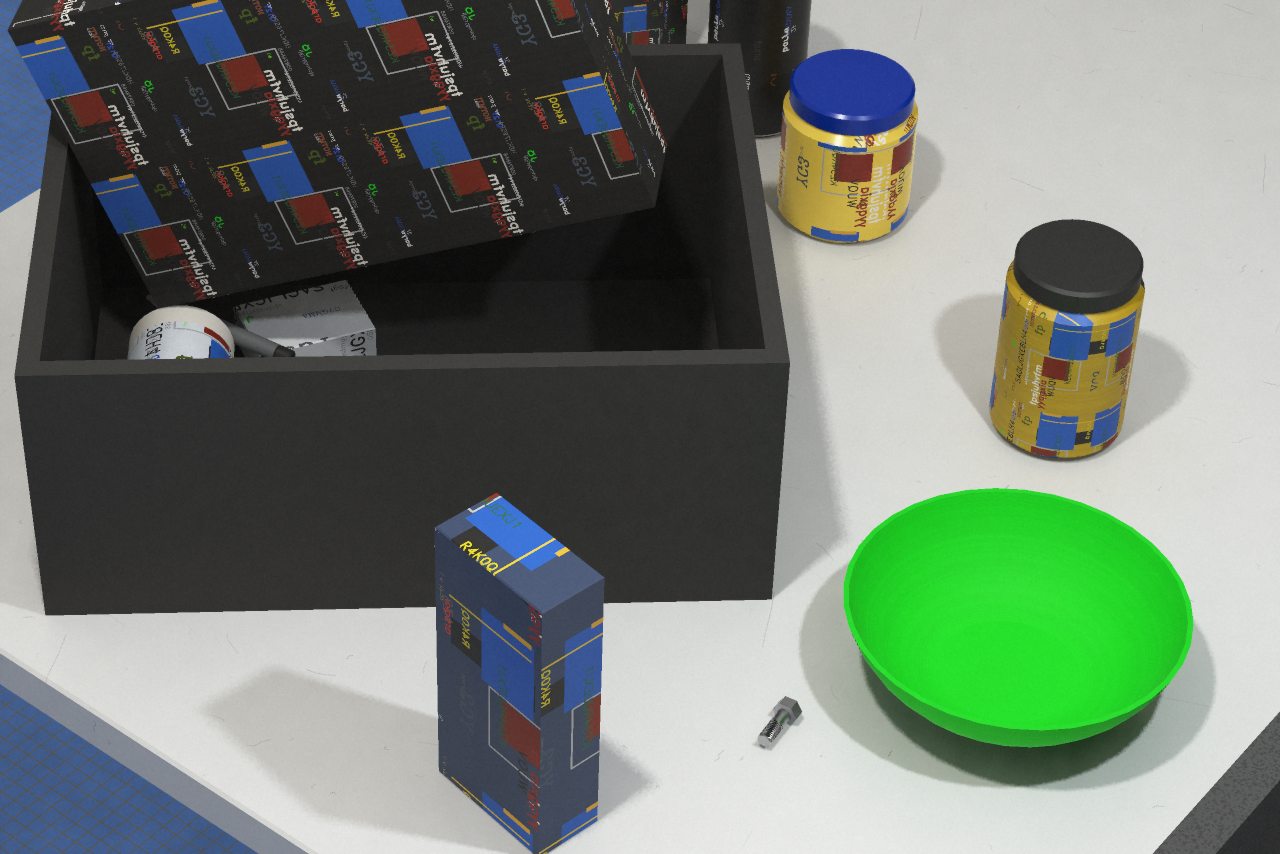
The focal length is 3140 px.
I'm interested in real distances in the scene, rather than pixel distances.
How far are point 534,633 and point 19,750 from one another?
3.638 ft

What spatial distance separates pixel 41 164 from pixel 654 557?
1.54 meters

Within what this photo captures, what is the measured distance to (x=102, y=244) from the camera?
1.92 metres

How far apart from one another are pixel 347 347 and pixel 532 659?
0.41m

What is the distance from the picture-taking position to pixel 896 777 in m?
1.65

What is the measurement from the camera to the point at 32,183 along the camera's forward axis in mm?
3082

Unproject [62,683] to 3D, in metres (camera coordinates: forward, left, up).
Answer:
(1.682, 0.309, -0.137)

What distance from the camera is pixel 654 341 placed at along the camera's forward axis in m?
1.92

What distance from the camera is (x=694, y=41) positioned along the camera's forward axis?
217.3cm

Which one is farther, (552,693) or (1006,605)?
(1006,605)

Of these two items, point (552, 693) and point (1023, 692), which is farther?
point (1023, 692)

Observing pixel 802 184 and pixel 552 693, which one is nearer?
pixel 552 693

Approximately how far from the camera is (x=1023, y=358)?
180.6cm

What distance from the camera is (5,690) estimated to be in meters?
2.55

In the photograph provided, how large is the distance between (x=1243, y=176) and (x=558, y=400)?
630mm

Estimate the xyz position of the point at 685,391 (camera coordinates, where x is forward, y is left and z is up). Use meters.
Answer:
(1.646, -0.024, 0.019)

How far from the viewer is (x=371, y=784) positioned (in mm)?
1633
